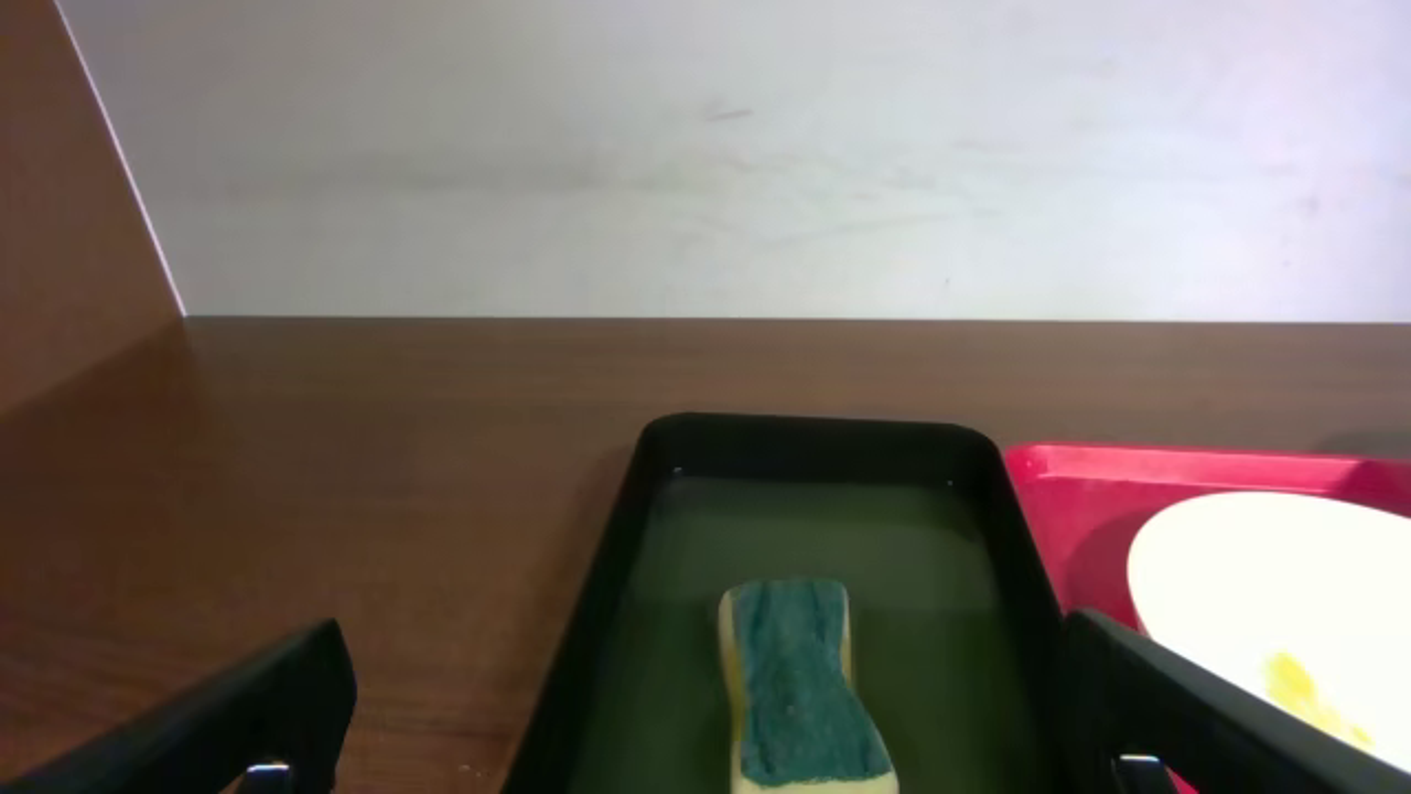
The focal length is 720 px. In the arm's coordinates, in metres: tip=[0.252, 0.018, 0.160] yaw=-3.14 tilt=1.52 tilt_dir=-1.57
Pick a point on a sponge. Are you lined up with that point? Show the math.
Sponge: at (799, 684)
Where the gripper would land, going straight down: below the picture
Gap right in the picture: about 0.029 m
Gap up in the picture: about 0.108 m
Picture right, in the arm's axes = (cos(yaw), sin(yaw)) = (cos(-3.14), sin(-3.14)) = (-1.000, -0.002)
Picture up, in the arm's axes = (-sin(yaw), cos(yaw)) = (0.002, -1.000)
Move = gap right * picture right + gap up * picture up = 0.029 * (-1.000, -0.002) + 0.108 * (0.002, -1.000) = (-0.029, -0.108) m
Goal = tip + move = (0.252, 0.018) + (-0.029, -0.108) = (0.223, -0.090) m
Length of the move = sqrt((-0.029)^2 + (-0.108)^2) = 0.112 m
Lined up (within 0.02 m)? 0.112 >= 0.02, so no
